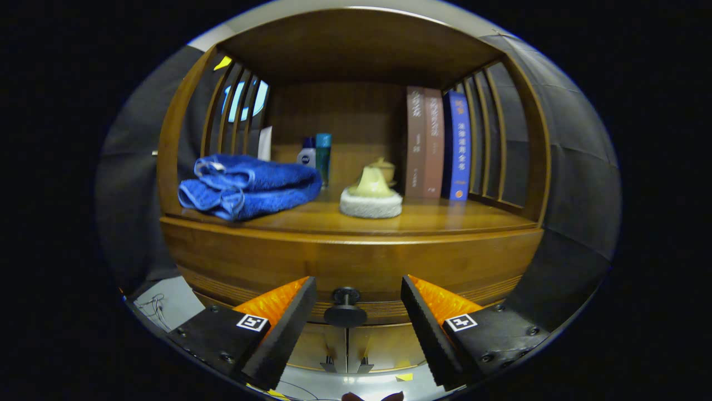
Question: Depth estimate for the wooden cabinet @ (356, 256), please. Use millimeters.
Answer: Close to 143 millimeters.

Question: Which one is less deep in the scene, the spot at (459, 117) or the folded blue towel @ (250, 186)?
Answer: The folded blue towel @ (250, 186) is nearer.

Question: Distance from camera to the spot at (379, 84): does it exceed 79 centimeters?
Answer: no

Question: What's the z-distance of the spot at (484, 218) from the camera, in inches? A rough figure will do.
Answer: Approximately 8 inches.

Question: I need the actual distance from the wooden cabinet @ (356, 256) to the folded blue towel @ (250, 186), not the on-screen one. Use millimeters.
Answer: About 137 millimeters apart.

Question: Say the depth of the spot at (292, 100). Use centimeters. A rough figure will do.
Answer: Its depth is about 41 centimeters.

